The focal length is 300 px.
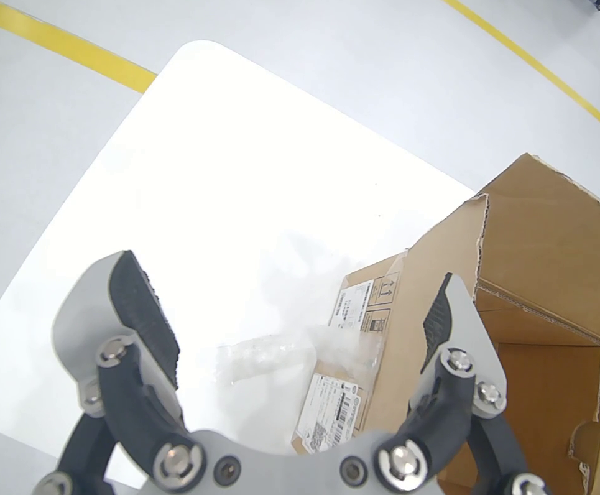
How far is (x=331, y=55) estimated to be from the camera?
1.35 meters

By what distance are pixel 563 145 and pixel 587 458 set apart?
2046 mm

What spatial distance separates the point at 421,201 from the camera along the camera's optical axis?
1.694 ft

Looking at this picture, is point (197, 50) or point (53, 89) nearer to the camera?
point (197, 50)

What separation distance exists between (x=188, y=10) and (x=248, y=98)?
1.09m

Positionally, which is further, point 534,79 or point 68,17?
point 534,79

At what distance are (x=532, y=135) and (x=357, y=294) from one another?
1906mm

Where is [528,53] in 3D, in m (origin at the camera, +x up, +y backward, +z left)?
(1.228, -1.829, -1.441)

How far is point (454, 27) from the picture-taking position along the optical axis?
5.460 ft

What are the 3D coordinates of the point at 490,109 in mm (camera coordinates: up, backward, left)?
(742, -1592, -1022)

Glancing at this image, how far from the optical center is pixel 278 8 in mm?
1328

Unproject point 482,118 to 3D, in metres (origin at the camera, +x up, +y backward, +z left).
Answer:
(0.674, -1.555, -0.950)

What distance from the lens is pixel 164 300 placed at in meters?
0.37

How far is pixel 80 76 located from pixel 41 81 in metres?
0.13

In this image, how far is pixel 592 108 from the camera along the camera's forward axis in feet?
6.28

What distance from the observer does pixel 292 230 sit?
43.8 cm

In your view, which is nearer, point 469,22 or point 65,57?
point 65,57

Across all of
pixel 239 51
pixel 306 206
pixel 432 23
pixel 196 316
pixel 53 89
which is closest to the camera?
pixel 196 316

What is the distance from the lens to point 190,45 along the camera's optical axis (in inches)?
18.28

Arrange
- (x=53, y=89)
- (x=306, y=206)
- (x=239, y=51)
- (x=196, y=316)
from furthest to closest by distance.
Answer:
1. (x=239, y=51)
2. (x=53, y=89)
3. (x=306, y=206)
4. (x=196, y=316)

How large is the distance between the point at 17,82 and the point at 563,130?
266.9cm

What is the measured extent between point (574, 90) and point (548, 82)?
26.3 centimetres

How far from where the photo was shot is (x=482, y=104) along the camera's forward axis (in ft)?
5.19
